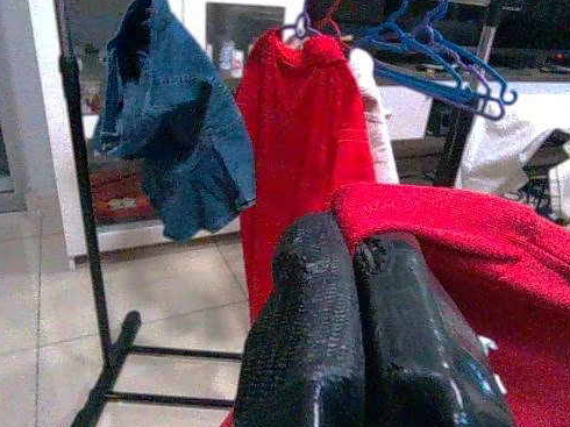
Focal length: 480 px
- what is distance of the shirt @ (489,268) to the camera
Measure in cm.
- 10.3 centimetres
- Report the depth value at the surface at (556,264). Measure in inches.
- 4.1 inches
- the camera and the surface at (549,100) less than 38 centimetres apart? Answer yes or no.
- No
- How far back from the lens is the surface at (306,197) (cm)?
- 73.9 centimetres
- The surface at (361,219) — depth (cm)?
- 9.1 centimetres
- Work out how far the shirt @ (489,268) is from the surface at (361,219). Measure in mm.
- 34 millimetres
